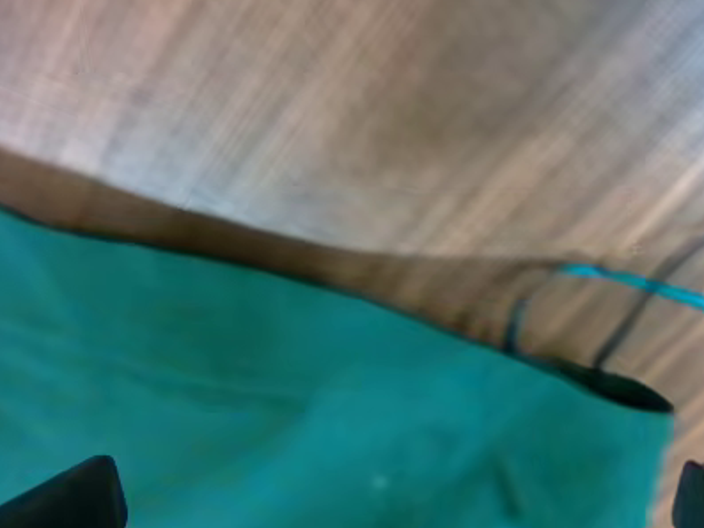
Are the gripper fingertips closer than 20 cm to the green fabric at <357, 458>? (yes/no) Yes
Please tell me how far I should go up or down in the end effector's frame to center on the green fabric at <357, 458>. 5.3 cm down
